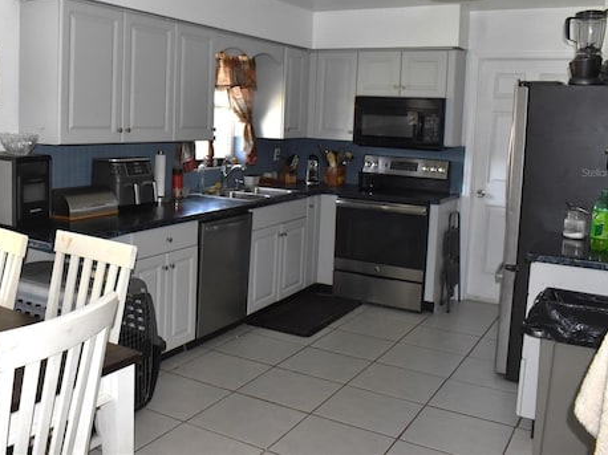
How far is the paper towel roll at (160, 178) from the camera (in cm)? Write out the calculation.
Edges: (160, 150), (159, 200)
Physical size ≈ 34.6 cm
Apparent size = √((160 − 159)² + (200 − 150)²) = 50 px
Focal length ≈ 690 px
Depth = focal length × physical size / apparent size = 690 × 34.6 / 50 = 477.5 cm
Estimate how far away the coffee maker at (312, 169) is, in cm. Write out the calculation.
Edges: (313, 154), (311, 185)
Physical size ≈ 27.7 cm
Apparent size = √((313 − 311)² + (185 − 154)²) = 31 px
Depth = focal length × physical size / apparent size = 690 × 27.7 / 31 = 616.5 cm
